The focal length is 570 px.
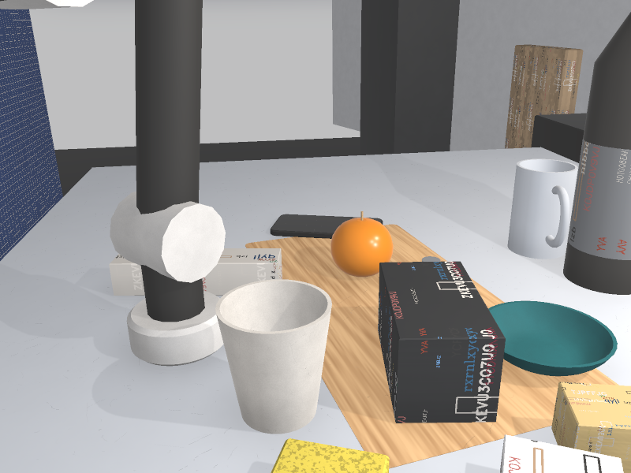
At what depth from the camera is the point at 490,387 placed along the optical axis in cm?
40.9

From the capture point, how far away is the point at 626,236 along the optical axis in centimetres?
58.5

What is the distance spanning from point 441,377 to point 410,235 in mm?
391

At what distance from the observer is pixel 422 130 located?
1931 millimetres

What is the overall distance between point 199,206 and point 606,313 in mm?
410

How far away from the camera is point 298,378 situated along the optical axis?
15.50 inches

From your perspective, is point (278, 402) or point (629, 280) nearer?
point (278, 402)

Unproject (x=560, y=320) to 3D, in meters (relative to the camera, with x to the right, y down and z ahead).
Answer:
(0.225, 0.077, 0.527)

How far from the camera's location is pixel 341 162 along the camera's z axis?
1.179m

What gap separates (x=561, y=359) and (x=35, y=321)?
0.498 meters

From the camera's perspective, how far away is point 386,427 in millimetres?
417

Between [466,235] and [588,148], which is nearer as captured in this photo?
[588,148]

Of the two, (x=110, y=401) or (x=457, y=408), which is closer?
(x=457, y=408)

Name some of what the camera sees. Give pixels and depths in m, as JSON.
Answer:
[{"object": "mug", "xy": [542, 208], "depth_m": 0.678}, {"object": "cup", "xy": [275, 358], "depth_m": 0.380}, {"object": "bowl", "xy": [552, 338], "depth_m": 0.520}, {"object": "box", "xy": [438, 344], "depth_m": 0.397}]

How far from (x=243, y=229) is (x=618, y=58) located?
50.1 cm

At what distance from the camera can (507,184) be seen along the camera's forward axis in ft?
3.315

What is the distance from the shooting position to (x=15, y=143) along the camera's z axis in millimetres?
971

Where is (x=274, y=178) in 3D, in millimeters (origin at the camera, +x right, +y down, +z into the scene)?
(-76, -108, 1072)
